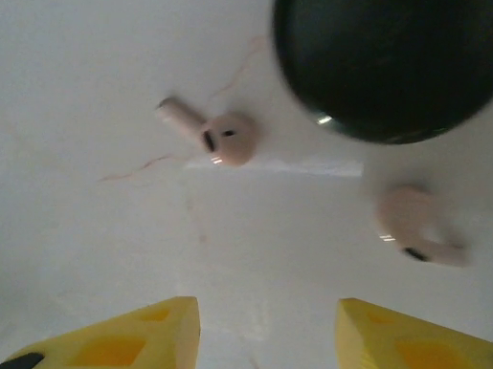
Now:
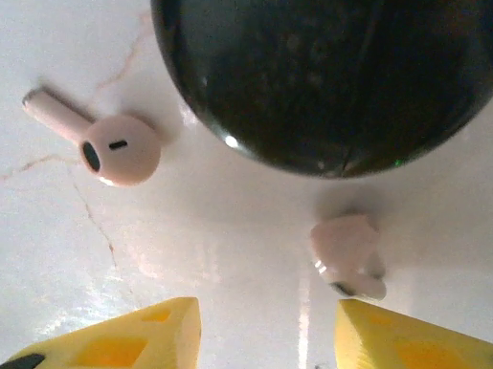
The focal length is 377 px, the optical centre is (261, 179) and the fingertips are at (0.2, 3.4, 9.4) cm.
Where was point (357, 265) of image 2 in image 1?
[422, 232]
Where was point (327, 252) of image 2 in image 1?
[390, 222]
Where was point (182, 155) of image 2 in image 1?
[271, 147]
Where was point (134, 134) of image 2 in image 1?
[237, 128]
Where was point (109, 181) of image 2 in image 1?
[220, 160]
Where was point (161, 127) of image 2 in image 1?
[255, 124]
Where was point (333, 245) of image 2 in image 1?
[395, 215]
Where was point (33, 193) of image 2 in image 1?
[146, 189]
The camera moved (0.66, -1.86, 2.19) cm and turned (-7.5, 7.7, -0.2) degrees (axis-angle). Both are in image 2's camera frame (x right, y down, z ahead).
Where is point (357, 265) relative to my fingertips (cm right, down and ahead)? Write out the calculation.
Same point in image 1: (422, 232)
Lens distortion: small
Corrected for the turn = (422, 232) rotated by (7.5, -7.7, 0.2) degrees = (364, 181)
Disparity in y = 181 − 265 = -84 px
Pixels from centre = 181 − 179 = 2 px
Depth = (focal length × move down − pixels from centre × move ahead) / disparity = (377 × (-1.86) − 2 × 2.19) / (-84) = (-701.22 − 4.38) / (-84) = -705.6 / (-84) = 8.4 cm
Right of the camera = (x − centre x) × depth / focal length = (357 − 261) × 8.4 / 377 = 2.1 cm
Down from the camera = (y − centre y) × depth / focal length = (265 − 179) × 8.4 / 377 = 1.9 cm
Offset = (right, down, depth) − fingertips = (2.1, 1.9, 8.4) − (0.2, 3.4, 9.4) = (1.9, -1.5, -1.0) cm
Between the fingers? maybe
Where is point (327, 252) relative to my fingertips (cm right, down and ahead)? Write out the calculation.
Same point in image 1: (390, 222)
Lens distortion: small
Corrected for the turn = (390, 222) rotated by (7.5, -7.7, 0.2) degrees = (335, 172)
Disparity in y = 172 − 252 = -80 px
Pixels from centre = 172 − 179 = -7 px
Depth = (focal length × move down − pixels from centre × move ahead) / disparity = (377 × (-1.86) − (-7) × 2.19) / (-80) = (-701.22 − (-15.33)) / (-80) = -685.89 / (-80) = 8.6 cm
Right of the camera = (x − centre x) × depth / focal length = (327 − 261) × 8.6 / 377 = 1.5 cm
Down from the camera = (y − centre y) × depth / focal length = (252 − 179) × 8.6 / 377 = 1.7 cm
Offset = (right, down, depth) − fingertips = (1.5, 1.7, 8.6) − (0.2, 3.4, 9.4) = (1.3, -1.7, -0.8) cm
Between the fingers? no
